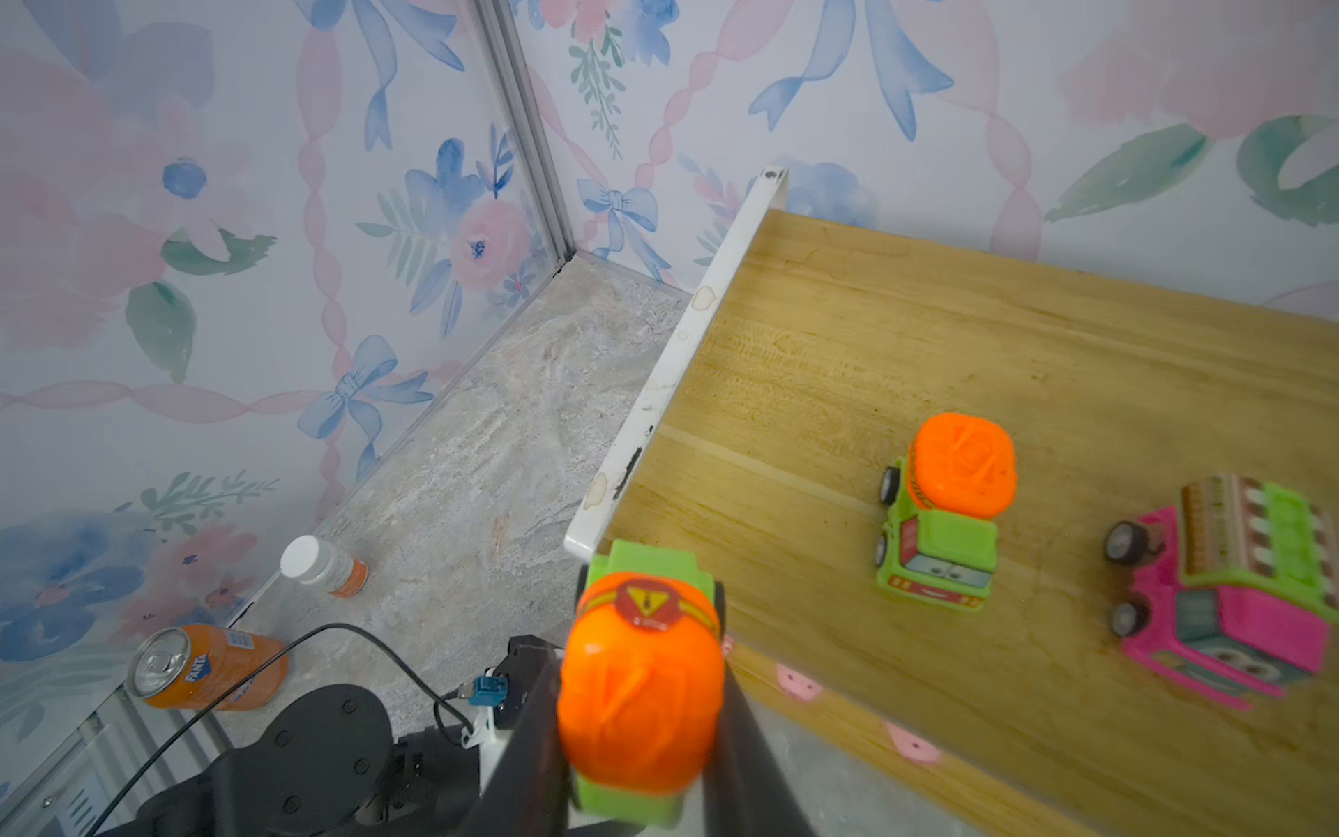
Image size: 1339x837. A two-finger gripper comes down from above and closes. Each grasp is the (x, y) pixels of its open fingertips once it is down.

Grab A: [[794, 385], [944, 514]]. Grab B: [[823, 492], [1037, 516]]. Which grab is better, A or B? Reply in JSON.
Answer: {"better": "B", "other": "finger_hits_object"}

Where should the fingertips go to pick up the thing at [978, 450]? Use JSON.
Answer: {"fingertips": [[849, 505], [1013, 541]]}

